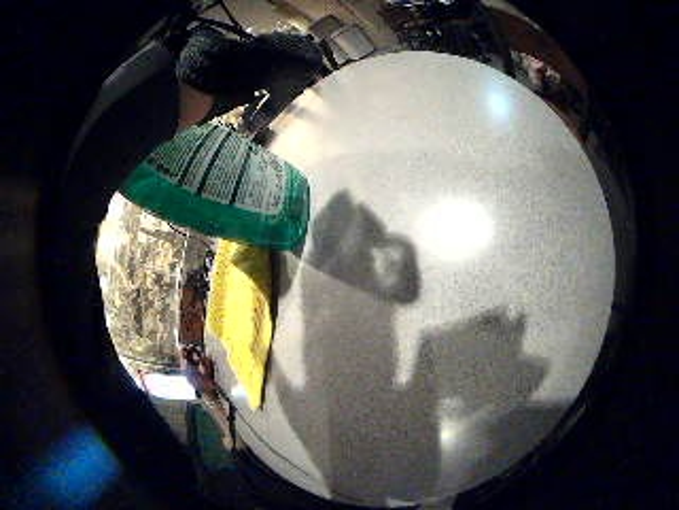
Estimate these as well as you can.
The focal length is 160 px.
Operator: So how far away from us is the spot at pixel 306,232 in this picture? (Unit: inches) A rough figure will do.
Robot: 5
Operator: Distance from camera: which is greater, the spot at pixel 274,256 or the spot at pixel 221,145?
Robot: spot at pixel 274,256
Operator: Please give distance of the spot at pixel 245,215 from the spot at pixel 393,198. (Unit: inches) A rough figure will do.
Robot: 3
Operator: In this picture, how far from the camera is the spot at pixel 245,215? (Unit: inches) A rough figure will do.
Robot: 3
